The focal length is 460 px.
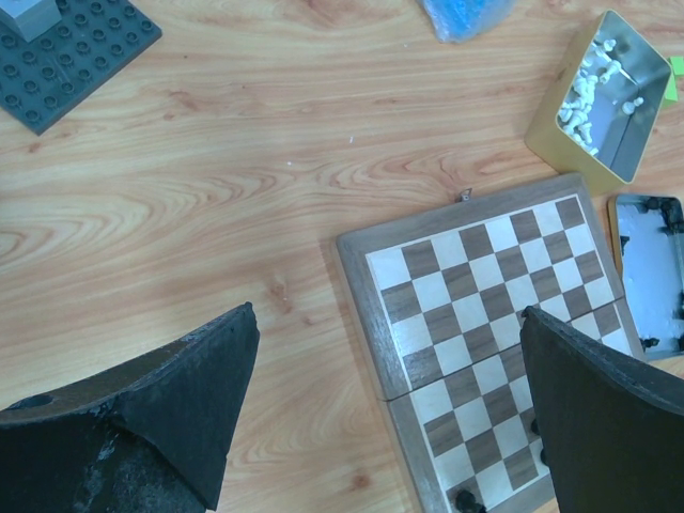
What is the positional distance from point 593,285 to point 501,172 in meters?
0.15

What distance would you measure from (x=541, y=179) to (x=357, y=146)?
0.697 feet

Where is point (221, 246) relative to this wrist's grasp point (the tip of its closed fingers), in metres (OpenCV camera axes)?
(-0.112, -0.027, 0.241)

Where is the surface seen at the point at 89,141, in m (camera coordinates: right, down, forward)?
(-0.193, -0.088, 0.377)

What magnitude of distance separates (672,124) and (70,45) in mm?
674

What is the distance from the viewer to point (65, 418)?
6.7 centimetres

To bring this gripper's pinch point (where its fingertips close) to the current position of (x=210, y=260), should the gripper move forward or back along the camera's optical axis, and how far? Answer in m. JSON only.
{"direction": "forward", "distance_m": 0.237}

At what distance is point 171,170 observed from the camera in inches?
15.34

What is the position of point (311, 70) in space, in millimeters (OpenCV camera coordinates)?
(-27, -174, 438)

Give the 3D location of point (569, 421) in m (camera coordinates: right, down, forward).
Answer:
(0.054, 0.039, 0.104)

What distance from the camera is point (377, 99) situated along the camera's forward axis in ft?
1.48

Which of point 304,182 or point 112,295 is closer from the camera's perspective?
point 112,295

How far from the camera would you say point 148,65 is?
39.9 cm

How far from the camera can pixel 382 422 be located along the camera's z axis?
0.40m

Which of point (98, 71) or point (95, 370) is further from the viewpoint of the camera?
point (98, 71)

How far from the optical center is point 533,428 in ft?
1.34

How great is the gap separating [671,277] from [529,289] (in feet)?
0.78

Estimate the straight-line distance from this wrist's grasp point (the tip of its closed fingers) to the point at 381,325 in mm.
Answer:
242

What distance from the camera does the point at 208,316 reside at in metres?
0.38

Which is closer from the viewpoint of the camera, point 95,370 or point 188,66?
point 95,370

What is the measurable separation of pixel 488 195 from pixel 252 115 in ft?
0.76

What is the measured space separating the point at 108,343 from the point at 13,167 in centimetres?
14.5

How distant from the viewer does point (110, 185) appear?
1.233 ft

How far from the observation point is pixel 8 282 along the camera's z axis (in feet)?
1.14

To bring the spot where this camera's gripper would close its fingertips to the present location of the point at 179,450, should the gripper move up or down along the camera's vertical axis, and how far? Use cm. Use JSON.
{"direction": "down", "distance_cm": 2.1}
